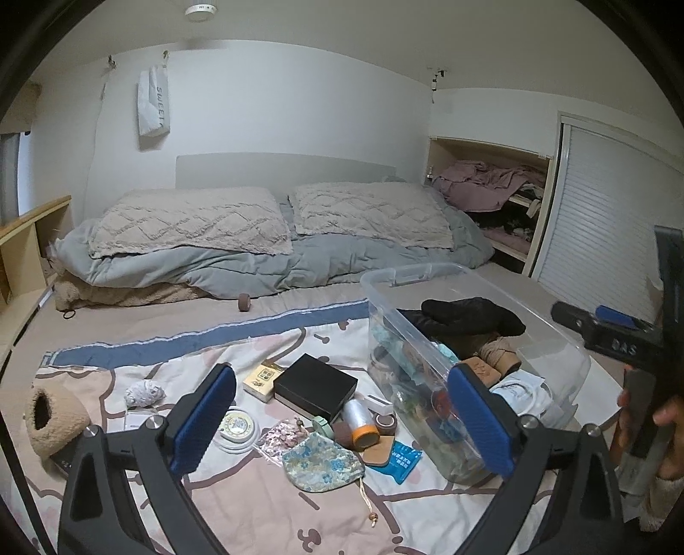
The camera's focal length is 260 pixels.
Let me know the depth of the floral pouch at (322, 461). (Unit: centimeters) 32.0
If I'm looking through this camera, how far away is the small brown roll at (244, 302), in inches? 26.4
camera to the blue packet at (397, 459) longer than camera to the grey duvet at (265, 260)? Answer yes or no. no
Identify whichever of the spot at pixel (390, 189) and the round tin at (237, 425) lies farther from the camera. spot at pixel (390, 189)
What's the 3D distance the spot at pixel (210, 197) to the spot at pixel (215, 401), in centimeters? 88.2
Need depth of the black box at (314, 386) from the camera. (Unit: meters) 0.420
